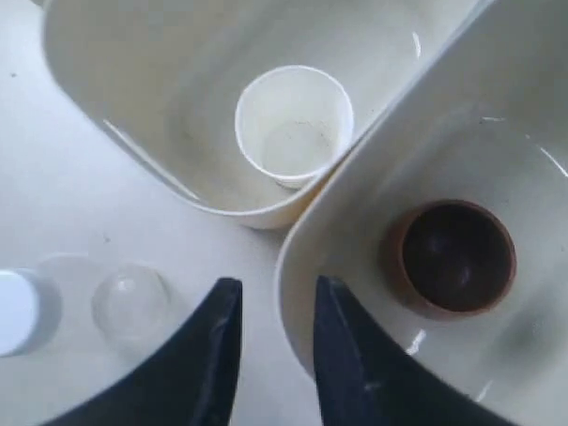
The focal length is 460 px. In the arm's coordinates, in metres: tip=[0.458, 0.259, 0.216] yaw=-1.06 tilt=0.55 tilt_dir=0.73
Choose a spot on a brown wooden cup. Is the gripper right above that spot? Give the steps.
Brown wooden cup: at (453, 258)
Going straight down, the gripper lands at: (307, 290)
Gap right in the image: about 0.097 m
Gap up in the image: about 0.020 m
Image right, in the arm's axes = (cos(yaw), sin(yaw)) = (cos(-1.06), sin(-1.06)) = (0.489, -0.872)
Image up, in the arm's axes = (-sin(yaw), cos(yaw)) = (0.872, 0.489)
Move = gap right * image right + gap up * image up = 0.097 * (0.489, -0.872) + 0.020 * (0.872, 0.489) = (0.065, -0.075) m
Target = tip + move = (0.458, 0.259) + (0.065, -0.075) = (0.523, 0.184) m
Length of the move = sqrt(0.065^2 + (-0.075)^2) = 0.099 m
Lined up (within 0.02 m)? 0.099 >= 0.02, so no
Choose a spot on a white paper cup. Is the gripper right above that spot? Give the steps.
White paper cup: at (295, 125)
Going straight down, the gripper lands at: (307, 290)
Gap right in the image: about -0.016 m
Gap up in the image: about 0.123 m
Image right, in the arm's axes = (cos(yaw), sin(yaw)) = (cos(-1.06), sin(-1.06)) = (0.489, -0.872)
Image up, in the arm's axes = (-sin(yaw), cos(yaw)) = (0.872, 0.489)
Move = gap right * image right + gap up * image up = -0.016 * (0.489, -0.872) + 0.123 * (0.872, 0.489) = (0.099, 0.074) m
Target = tip + move = (0.458, 0.259) + (0.099, 0.074) = (0.557, 0.333) m
Length of the move = sqrt(0.099^2 + 0.074^2) = 0.124 m
Lined up (within 0.02 m)? 0.124 >= 0.02, so no
